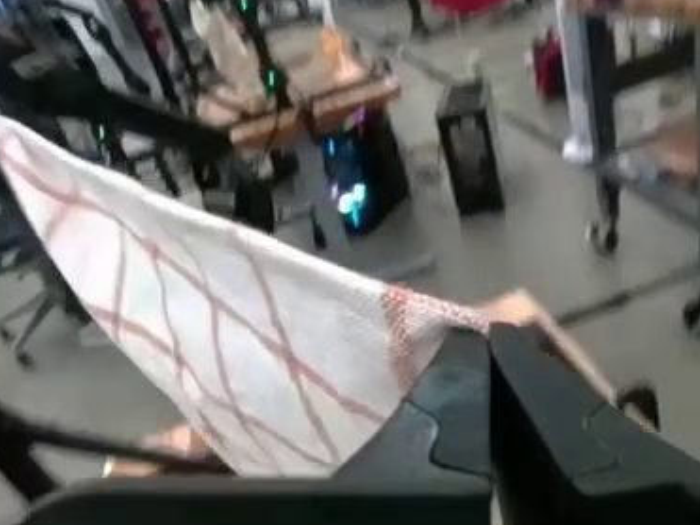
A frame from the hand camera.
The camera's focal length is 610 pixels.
Depth of point (595,97) from the viewer, in metres? No need to be exact. Format: JSON Answer: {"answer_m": 2.0}
What distance separates point (391,82) from point (238,101), in metres? No need to be exact. Format: JSON Answer: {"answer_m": 0.5}
Work out how far point (278,51) is from the camera's viewpoint. (Unit: metres) No need to be exact. Format: JSON Answer: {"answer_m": 2.5}
For this image, determine the depth of point (346,14). (Unit: metres) No need to be exact. Format: JSON Answer: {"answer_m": 4.9}
What's the depth to point (2,344), in metres? No need to be exact. Format: JSON Answer: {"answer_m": 3.1}
Compute the depth of point (391,82) in camera coordinates. (Unit: metres) No need to be exact. Format: JSON Answer: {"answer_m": 2.1}
Distance of point (238,101) from the lens, in metres? No need to be exact. Format: JSON Answer: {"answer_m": 2.2}
